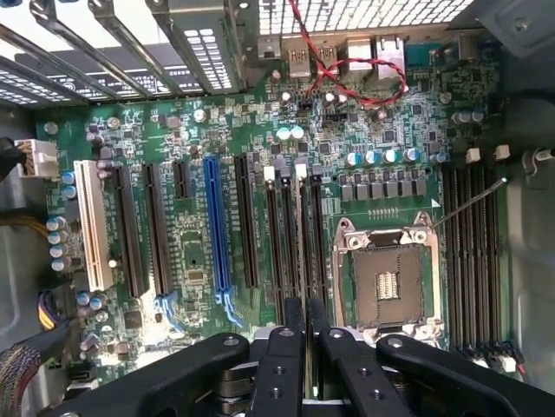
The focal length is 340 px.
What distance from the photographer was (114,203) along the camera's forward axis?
0.23m

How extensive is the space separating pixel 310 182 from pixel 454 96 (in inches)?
4.71

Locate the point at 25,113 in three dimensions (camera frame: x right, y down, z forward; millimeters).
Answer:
(-167, -66, 225)

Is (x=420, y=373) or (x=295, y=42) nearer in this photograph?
(x=420, y=373)

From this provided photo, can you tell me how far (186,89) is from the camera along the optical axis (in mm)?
218

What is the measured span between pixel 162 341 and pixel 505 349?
9.74 inches

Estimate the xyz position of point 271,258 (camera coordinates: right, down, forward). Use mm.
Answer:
(-4, 32, 240)

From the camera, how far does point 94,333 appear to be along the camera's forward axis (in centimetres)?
24.2

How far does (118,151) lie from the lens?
233 mm

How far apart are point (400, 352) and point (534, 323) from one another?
0.648 ft

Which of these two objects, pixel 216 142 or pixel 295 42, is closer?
pixel 295 42

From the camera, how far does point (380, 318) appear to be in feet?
0.81

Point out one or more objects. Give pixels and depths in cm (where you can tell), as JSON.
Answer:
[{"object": "ram", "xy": [301, 248]}, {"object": "empty processor socket", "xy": [386, 283], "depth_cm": 24.5}]

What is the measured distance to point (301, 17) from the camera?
0.17 m

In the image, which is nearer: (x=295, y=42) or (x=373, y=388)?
(x=373, y=388)

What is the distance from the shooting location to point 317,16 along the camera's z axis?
17.7 cm

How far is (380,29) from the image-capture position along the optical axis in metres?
0.20

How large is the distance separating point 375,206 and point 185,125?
14.4cm
